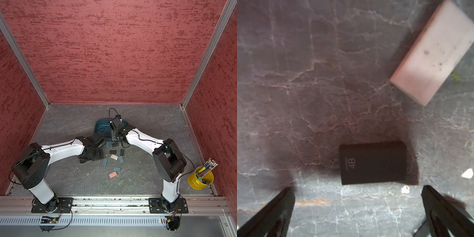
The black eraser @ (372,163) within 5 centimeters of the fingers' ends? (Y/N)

Y

